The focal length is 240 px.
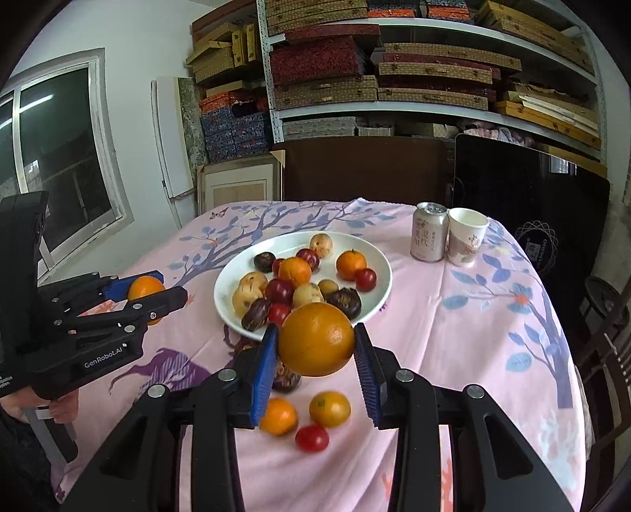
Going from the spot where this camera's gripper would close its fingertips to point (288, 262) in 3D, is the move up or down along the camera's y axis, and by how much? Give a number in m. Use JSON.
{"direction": "up", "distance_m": 0.046}

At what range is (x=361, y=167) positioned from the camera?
1.083 meters

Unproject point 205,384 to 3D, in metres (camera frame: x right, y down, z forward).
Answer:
(-0.039, 0.040, 0.071)

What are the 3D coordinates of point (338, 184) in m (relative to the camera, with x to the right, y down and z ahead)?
(0.107, -0.421, 1.164)

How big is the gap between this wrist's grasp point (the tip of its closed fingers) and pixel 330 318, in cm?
2.5

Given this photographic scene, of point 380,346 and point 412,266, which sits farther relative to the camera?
point 412,266

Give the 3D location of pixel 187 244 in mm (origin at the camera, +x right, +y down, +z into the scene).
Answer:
(-322, -60, 542)

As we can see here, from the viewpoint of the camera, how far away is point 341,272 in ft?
1.163

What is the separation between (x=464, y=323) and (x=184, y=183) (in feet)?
5.437

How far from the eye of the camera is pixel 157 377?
0.792 feet

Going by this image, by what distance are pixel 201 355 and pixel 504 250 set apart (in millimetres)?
535

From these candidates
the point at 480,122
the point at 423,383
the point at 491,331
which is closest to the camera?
the point at 423,383

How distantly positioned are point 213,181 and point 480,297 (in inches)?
59.25

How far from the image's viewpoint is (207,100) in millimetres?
1220

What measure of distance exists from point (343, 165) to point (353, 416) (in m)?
1.122

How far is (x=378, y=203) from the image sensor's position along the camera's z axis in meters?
0.613

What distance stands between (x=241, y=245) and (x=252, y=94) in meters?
1.532

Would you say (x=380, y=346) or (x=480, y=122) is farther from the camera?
(x=480, y=122)

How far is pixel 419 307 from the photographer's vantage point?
0.997 feet

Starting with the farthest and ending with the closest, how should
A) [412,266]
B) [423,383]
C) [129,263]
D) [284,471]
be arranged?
[129,263]
[412,266]
[284,471]
[423,383]

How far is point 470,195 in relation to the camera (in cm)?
87.0

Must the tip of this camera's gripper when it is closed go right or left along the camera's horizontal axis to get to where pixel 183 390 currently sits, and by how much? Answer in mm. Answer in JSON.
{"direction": "left", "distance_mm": 51}

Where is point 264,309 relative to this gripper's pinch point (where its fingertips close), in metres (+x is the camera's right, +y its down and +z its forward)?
(-0.061, 0.010, 0.142)

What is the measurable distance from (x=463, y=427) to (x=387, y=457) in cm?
14.9

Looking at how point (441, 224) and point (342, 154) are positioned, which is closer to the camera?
point (441, 224)

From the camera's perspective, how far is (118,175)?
0.940 meters

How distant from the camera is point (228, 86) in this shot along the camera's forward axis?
1.176 meters
